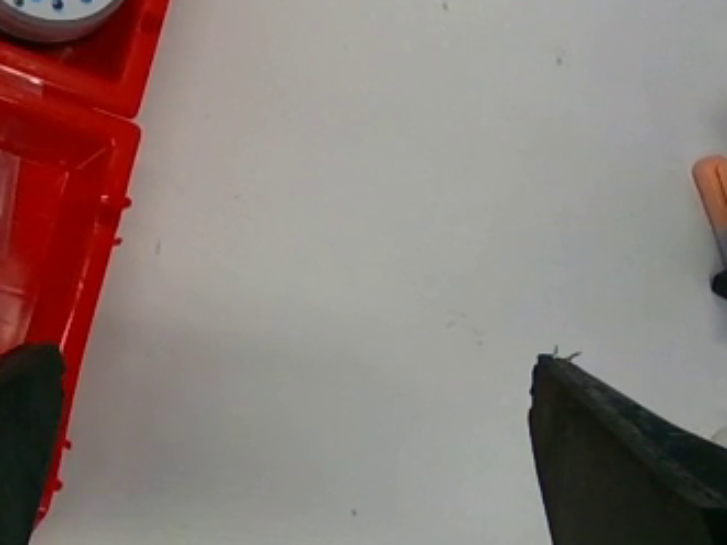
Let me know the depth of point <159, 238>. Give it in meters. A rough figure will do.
Somewhere near 0.39m.
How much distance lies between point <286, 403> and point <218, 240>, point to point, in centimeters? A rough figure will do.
Approximately 8cm.
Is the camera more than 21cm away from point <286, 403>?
yes
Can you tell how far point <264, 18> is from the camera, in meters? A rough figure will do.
0.42m from the camera.
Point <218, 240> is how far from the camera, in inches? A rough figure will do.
Point <218, 240> sits about 16in away.
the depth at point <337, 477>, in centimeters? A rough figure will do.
The depth is 43cm.
